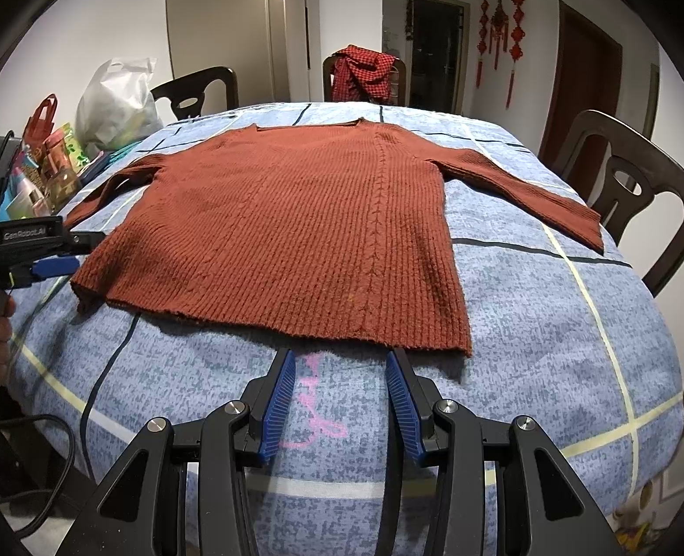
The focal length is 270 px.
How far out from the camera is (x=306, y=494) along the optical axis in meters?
0.078

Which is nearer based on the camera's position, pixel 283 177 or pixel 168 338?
pixel 168 338

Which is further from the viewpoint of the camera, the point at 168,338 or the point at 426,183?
the point at 426,183

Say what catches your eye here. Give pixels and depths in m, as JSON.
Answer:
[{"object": "rust-red ribbed sweater", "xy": [288, 239], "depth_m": 0.177}, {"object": "counter", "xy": [559, 327], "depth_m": 0.128}]

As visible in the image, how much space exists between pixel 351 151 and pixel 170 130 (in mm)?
557

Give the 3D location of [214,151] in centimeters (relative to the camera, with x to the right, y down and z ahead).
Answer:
(-18.5, -18.7, 33.2)

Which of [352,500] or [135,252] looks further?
[135,252]

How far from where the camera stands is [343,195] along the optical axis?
21.9 centimetres

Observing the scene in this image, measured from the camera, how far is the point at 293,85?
3.312ft

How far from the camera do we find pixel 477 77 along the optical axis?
2291 millimetres

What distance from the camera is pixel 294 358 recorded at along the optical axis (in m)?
0.116

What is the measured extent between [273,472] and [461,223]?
0.690 feet

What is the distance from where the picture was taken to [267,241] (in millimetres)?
176

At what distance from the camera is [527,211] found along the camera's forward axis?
0.225 metres

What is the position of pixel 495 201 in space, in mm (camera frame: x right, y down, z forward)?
(156, -79, 234)

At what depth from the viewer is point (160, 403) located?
9.9 cm

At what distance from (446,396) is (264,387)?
0.257ft

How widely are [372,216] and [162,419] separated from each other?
0.580 feet
